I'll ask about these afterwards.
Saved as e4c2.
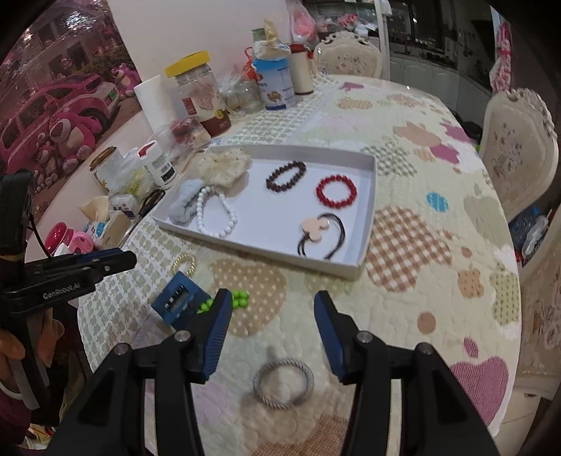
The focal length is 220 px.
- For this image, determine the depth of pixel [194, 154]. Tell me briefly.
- Roughly 48.0cm.
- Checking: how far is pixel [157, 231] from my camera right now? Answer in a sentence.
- The depth is 34.9cm.
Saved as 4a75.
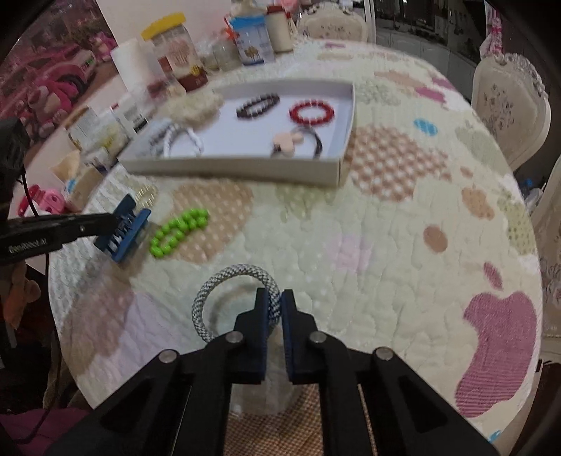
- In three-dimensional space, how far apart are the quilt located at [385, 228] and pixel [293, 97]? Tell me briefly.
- Best guess: 26.5cm.
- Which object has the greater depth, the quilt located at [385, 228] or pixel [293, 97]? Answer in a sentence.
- My answer is pixel [293, 97].
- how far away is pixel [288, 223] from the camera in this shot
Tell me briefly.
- Approximately 17.9cm.
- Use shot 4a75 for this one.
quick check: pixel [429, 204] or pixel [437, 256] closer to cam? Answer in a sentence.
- That would be pixel [437, 256].
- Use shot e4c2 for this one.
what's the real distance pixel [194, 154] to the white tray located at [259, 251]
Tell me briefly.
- 36.9cm or so.
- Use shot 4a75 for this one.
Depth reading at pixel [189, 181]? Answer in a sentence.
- Its depth is about 23.6cm.
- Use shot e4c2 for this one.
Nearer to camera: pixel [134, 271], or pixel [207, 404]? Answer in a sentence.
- Pixel [207, 404] is closer.
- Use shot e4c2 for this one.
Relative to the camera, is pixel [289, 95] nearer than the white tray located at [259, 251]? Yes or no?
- no
